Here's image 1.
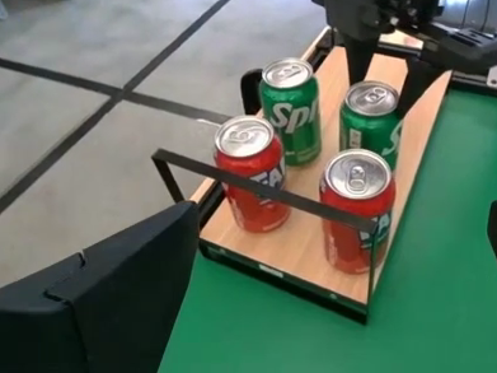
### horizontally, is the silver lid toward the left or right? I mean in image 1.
right

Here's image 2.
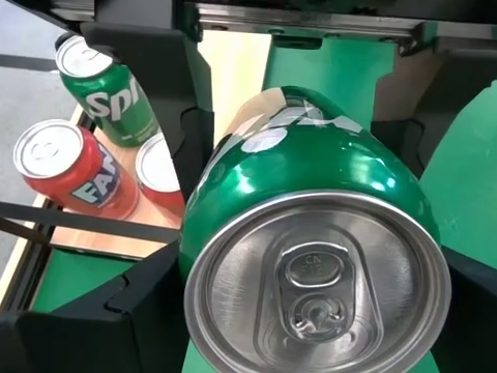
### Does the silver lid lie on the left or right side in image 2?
left

